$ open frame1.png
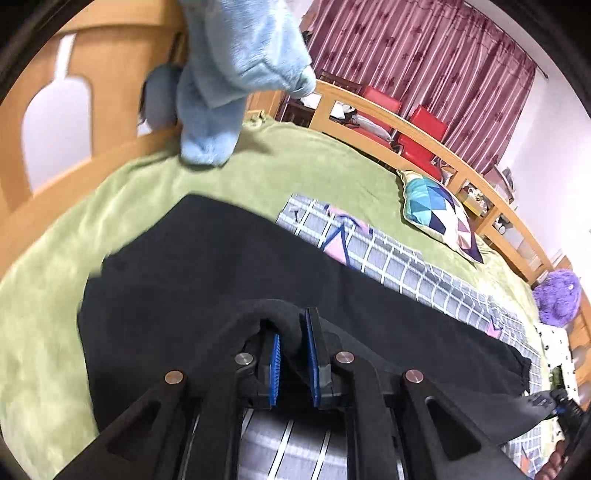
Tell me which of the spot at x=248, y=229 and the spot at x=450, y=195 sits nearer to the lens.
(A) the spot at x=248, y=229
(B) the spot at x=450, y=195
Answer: (A)
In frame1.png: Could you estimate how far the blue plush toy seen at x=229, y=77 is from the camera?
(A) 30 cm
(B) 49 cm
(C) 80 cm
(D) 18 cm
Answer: (A)
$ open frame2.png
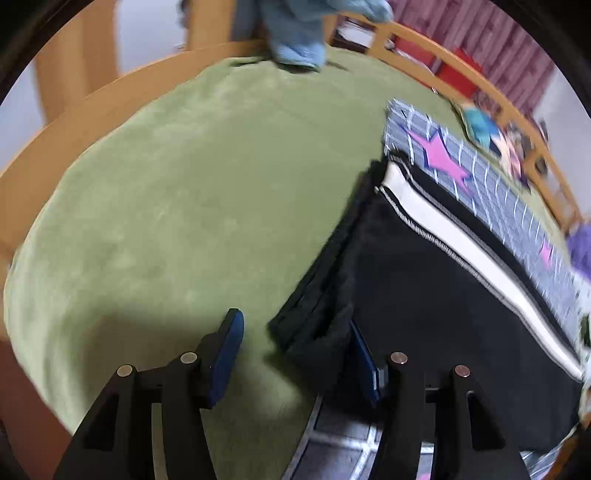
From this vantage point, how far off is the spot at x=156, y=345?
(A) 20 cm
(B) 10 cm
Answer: (B)
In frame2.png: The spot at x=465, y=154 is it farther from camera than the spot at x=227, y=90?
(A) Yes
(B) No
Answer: (A)
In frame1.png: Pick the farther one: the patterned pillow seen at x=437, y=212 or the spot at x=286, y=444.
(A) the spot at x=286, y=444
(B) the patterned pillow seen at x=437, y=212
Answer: (B)
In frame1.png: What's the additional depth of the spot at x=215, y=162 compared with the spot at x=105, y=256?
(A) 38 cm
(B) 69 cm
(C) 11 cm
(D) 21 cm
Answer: (D)
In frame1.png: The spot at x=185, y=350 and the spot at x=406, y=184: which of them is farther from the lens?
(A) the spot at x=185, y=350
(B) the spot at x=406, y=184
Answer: (B)
